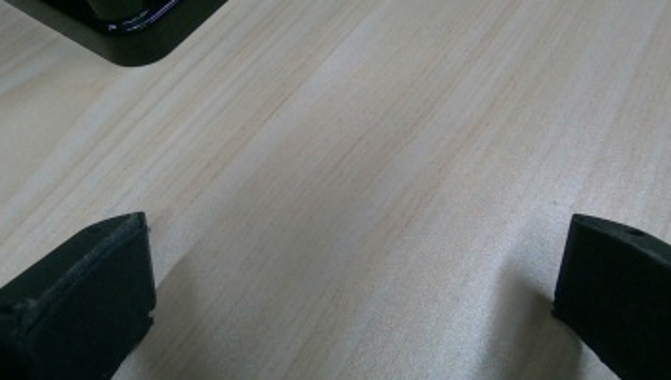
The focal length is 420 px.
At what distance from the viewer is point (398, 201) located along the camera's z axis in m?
0.113

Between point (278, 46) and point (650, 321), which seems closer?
point (650, 321)

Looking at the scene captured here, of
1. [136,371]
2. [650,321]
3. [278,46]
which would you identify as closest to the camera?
[650,321]

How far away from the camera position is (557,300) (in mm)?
99

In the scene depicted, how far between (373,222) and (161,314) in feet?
0.187

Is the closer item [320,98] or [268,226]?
[268,226]

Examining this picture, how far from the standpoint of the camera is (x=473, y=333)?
0.097 meters

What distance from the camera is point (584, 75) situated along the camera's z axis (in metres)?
0.137

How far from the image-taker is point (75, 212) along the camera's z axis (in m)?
0.106

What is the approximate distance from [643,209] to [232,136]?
0.115 metres

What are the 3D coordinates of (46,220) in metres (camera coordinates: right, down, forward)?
(-0.076, 0.008, 0.105)

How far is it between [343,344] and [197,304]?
3.6cm

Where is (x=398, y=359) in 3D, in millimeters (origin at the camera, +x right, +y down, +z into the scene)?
(14, 39, 94)

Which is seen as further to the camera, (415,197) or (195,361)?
(415,197)

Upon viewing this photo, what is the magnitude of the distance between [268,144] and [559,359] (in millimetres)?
91

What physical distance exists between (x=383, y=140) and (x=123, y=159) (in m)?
0.074

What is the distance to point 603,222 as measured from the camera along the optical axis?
0.079 meters

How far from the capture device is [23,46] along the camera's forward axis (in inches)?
5.21

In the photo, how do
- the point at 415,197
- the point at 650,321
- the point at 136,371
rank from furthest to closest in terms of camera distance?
the point at 415,197 > the point at 136,371 > the point at 650,321

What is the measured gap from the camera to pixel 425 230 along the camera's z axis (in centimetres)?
10.9

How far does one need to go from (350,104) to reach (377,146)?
1.7 cm

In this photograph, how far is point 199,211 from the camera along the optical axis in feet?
0.356

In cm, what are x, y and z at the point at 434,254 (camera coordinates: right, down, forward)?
(2.5, 1.7, 10.6)
